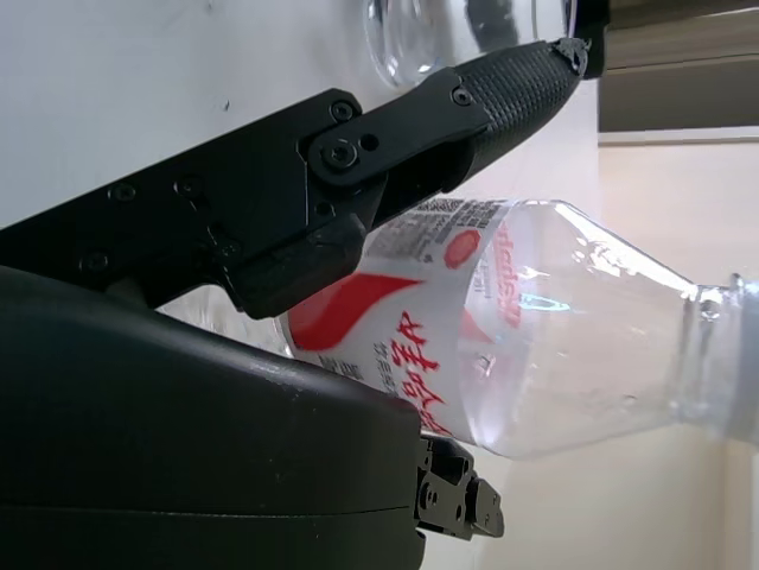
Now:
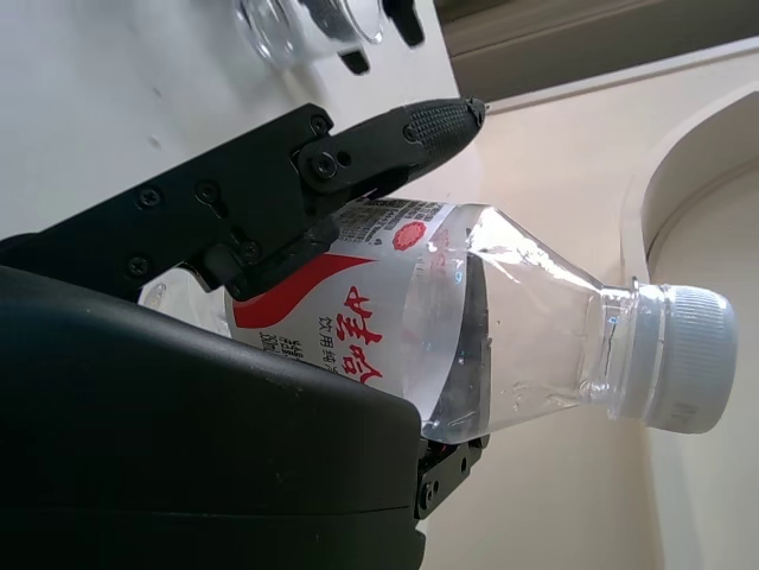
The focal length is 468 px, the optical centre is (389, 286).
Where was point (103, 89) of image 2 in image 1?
[162, 56]
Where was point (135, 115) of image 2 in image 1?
[205, 100]
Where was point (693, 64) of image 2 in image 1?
out of view
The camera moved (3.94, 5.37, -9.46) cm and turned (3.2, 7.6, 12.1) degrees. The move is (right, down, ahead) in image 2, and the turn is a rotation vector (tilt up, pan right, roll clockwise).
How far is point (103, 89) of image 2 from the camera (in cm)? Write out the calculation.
Match in image 1: (162, 56)
Lens distortion: small
Without the rotation = (162, 56) rotated by (-3.2, -7.6, -12.1) degrees = (42, 132)
Parallax in x = 42 - 103 = -61 px
Pixels from centre = 42 - 389 = -347 px
Depth = (focal length * move right - pixels from centre * move ahead) / parallax = (468 * 3.94 - (-347) * (-9.46)) / (-61) = (1843.92 - 3282.62) / (-61) = -1438.7 / (-61) = 23.6 cm
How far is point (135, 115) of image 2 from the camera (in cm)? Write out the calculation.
Match in image 1: (205, 100)
Lens distortion: small
Without the rotation = (205, 100) rotated by (-3.2, -7.6, -12.1) degrees = (99, 169)
Parallax in y = 169 - 115 = 54 px
Pixels from centre = 169 - 286 = -117 px
Depth = (focal length * move down - pixels from centre * move ahead) / parallax = (468 * 5.37 - (-117) * (-9.46)) / 54 = (2513.16 - 1106.82) / 54 = 1406.34 / 54 = 26.0 cm
